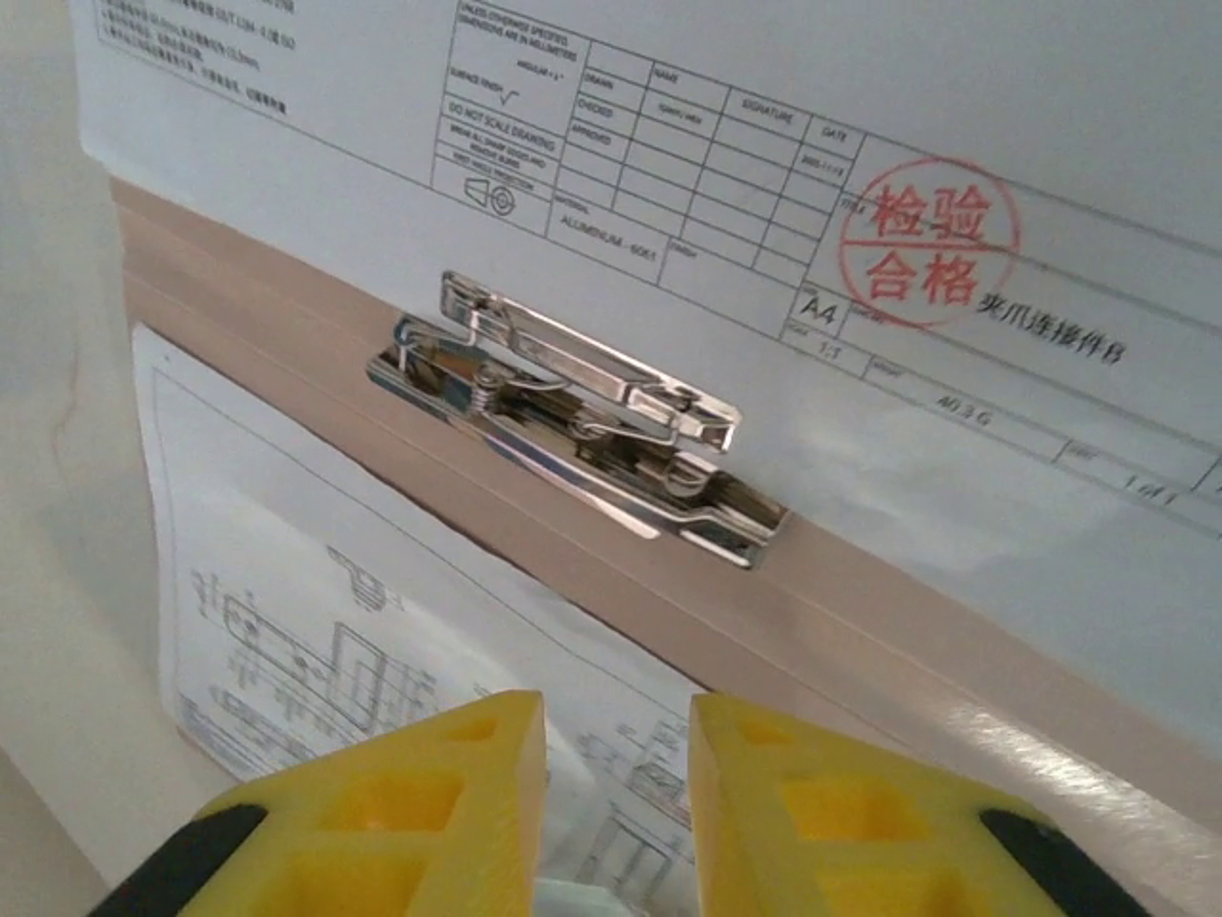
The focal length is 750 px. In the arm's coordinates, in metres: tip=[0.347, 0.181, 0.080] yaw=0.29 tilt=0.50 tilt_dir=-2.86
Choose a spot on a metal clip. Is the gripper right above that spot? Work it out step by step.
Metal clip: pixel (573, 440)
Spot straight below the gripper: (781, 501)
Offset right in the image ≈ -0.046 m
Offset up in the image ≈ 0.002 m
Image right, in the arm's axes = (cos(yaw), sin(yaw)) = (cos(0.29), sin(0.29)) = (0.958, 0.286)
Image up, in the arm's axes = (-sin(yaw), cos(yaw)) = (-0.286, 0.958)
Move = offset right × image right + offset up × image up = -0.046 × (0.958, 0.286) + 0.002 × (-0.286, 0.958) = (-0.045, -0.011) m
New position = tip + move = (0.347, 0.181) + (-0.045, -0.011) = (0.302, 0.170) m
Distance to move = √((-0.045)² + (-0.011)²) = 0.046 m
Lined up (within 0.02 m)? 0.046 ≥ 0.02, so no
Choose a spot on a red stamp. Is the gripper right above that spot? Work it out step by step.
Red stamp: pixel (936, 239)
Spot straight below the gripper: (781, 501)
Offset right in the image ≈ 0.019 m
Offset up in the image ≈ 0.051 m
Image right, in the arm's axes = (cos(yaw), sin(yaw)) = (cos(0.29), sin(0.29)) = (0.958, 0.286)
Image up, in the arm's axes = (-sin(yaw), cos(yaw)) = (-0.286, 0.958)
Move = offset right × image right + offset up × image up = 0.019 × (0.958, 0.286) + 0.051 × (-0.286, 0.958) = (0.004, 0.054) m
New position = tip + move = (0.347, 0.181) + (0.004, 0.054) = (0.351, 0.235) m
Distance to move = √(0.004² + 0.054²) = 0.054 m
Lined up (within 0.02 m)? 0.054 ≥ 0.02, so no
